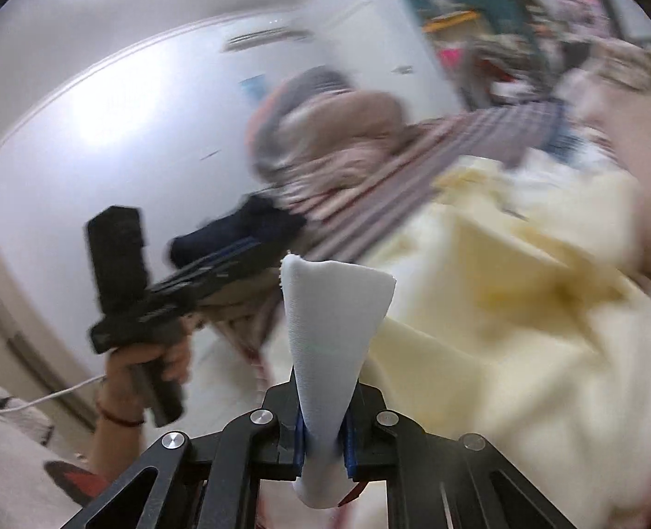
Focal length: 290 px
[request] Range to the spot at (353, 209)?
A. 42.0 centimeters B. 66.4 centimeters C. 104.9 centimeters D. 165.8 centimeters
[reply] B. 66.4 centimeters
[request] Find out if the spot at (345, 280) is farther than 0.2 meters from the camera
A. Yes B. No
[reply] B. No
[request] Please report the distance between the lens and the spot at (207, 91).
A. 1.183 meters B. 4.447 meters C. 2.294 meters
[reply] C. 2.294 meters
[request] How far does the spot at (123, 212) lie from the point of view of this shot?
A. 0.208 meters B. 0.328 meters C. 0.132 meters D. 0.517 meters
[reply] A. 0.208 meters
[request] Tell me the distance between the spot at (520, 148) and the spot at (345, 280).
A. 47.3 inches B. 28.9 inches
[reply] B. 28.9 inches
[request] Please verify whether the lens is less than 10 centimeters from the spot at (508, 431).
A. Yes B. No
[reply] B. No
